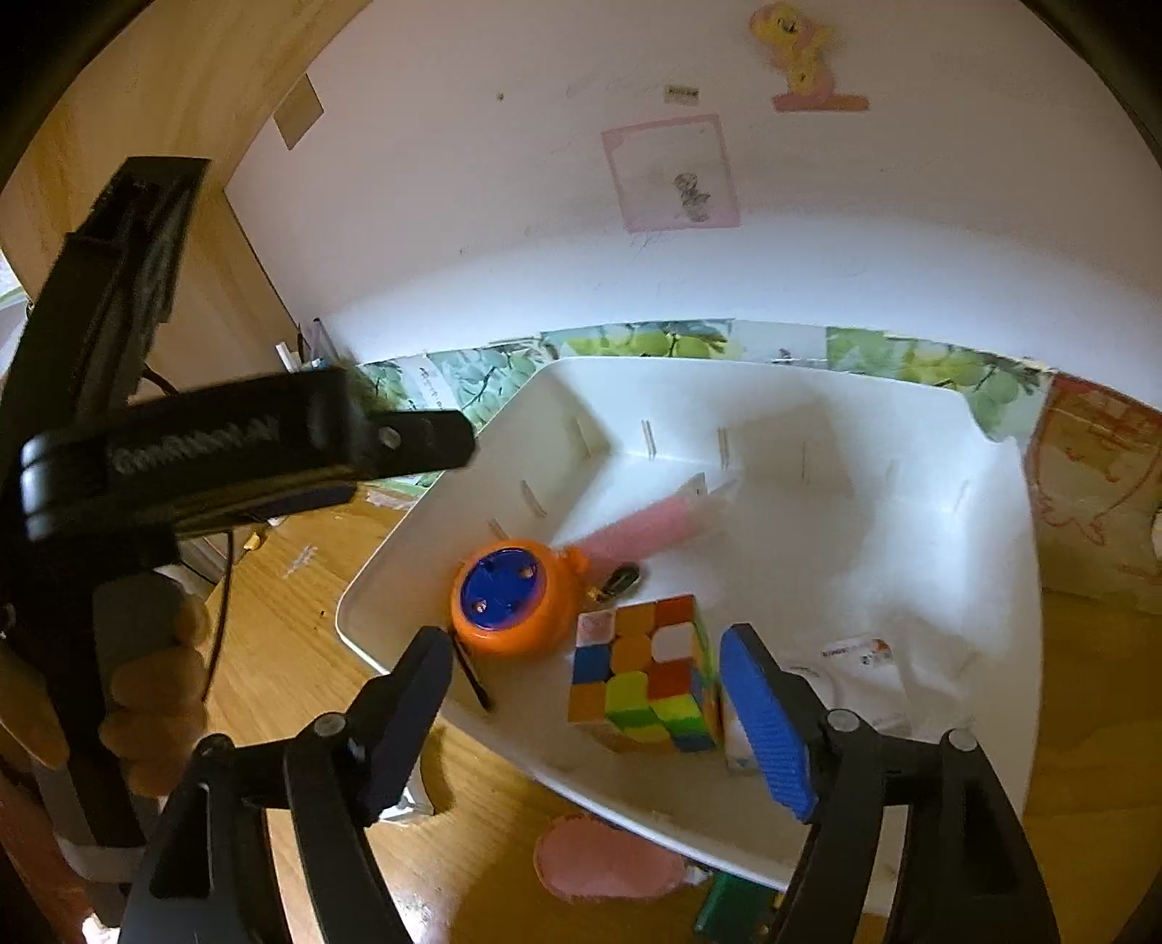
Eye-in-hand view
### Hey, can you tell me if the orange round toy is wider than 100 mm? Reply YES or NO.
NO

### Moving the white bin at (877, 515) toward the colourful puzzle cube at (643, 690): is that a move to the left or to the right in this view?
left

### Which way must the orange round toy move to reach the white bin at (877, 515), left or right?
right

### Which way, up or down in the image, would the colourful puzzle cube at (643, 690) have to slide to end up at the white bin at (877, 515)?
up

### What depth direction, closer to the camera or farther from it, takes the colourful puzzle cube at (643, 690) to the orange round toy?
farther

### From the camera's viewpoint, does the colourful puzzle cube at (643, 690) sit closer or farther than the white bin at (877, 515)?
closer

